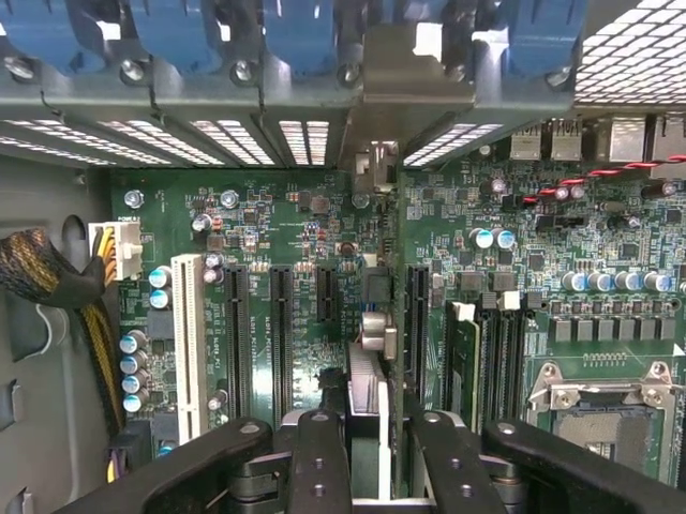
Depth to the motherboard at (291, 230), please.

19.1 centimetres.

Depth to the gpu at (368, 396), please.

12.3 centimetres.

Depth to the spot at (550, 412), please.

20.7 centimetres.

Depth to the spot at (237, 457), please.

9.3 centimetres.

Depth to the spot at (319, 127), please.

10.2 centimetres.

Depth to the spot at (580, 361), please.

20.4 centimetres.

